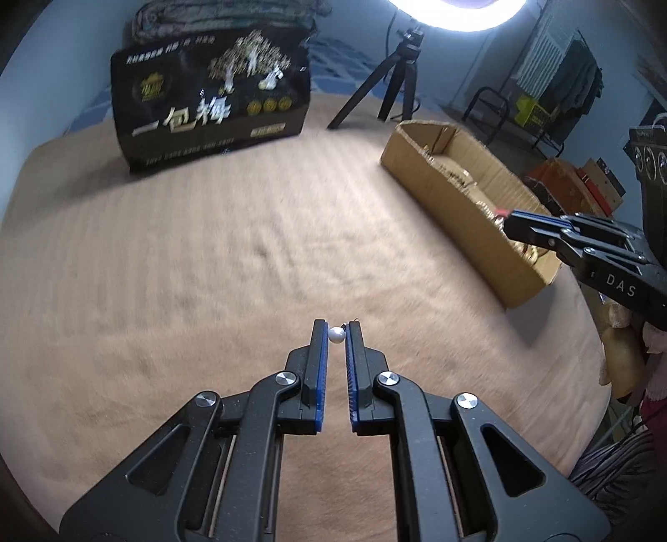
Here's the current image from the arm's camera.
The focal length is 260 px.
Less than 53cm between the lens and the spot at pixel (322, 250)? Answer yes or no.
Yes.
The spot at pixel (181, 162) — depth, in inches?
About 9.7in.
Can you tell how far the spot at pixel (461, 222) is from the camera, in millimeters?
About 252mm.
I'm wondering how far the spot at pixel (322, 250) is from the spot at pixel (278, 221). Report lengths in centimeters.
About 5.0cm.
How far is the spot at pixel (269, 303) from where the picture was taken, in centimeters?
About 18.8cm.
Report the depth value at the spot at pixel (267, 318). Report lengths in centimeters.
About 18.1cm.
